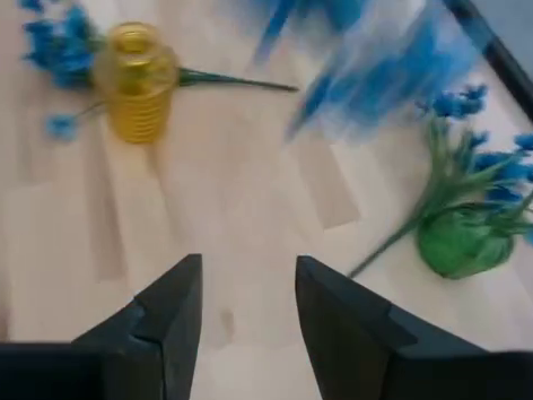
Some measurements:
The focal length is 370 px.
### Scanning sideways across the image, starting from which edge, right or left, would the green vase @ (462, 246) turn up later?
Left.

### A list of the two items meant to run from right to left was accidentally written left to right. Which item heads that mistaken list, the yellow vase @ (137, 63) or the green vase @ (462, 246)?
The yellow vase.

